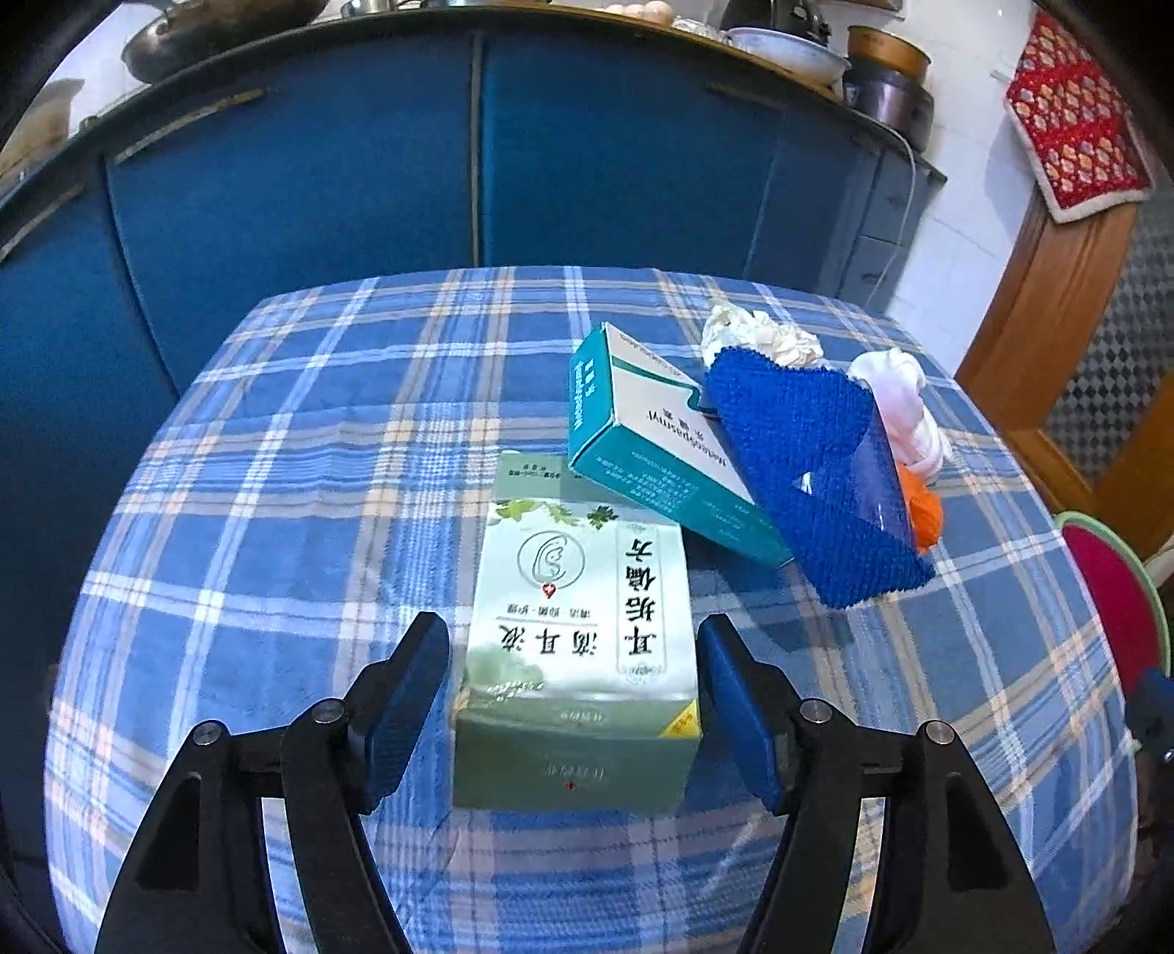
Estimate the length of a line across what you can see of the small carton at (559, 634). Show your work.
Real size ≈ 5.5 cm
Edge pixels: (469, 628), (693, 643)
Apparent size = sqrt((693 - 469)^2 + (643 - 628)^2) = 225 px
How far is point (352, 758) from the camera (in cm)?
6.5
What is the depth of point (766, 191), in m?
0.557
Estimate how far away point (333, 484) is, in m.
0.163
